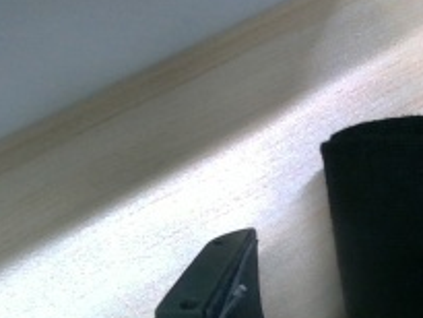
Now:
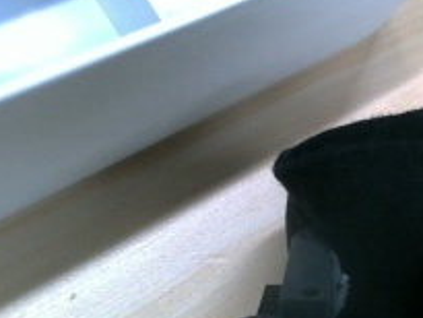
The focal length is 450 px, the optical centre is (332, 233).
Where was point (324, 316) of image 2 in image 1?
on the gripper
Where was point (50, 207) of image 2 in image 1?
out of view
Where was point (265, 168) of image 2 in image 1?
[157, 189]
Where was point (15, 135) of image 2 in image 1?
out of view
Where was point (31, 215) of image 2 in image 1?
out of view
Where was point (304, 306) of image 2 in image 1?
on the gripper
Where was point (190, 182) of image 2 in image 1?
[33, 217]
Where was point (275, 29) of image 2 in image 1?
out of view
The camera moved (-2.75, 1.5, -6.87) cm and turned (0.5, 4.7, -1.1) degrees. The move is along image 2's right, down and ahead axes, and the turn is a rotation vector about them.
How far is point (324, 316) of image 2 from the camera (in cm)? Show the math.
Match in image 1: it moves with the camera, so can't triangulate
Depth by eye ≈ 7.5 cm
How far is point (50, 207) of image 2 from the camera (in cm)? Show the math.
Match in image 1: out of view, so can't triangulate
Depth by eye ≈ 15.4 cm
